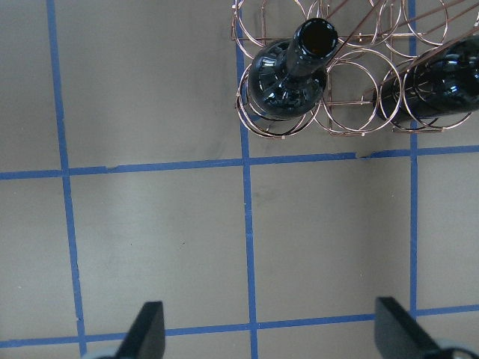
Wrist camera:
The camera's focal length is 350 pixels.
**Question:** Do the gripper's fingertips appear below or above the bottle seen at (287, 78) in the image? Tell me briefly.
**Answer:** In the image, the gripper's fingertips are below the bottle seen at (287, 78).

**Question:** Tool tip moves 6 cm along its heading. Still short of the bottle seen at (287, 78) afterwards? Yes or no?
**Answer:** Yes.

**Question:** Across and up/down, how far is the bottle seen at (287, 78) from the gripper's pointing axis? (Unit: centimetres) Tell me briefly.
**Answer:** Move 2.5 cm to the right and 12.9 cm up.

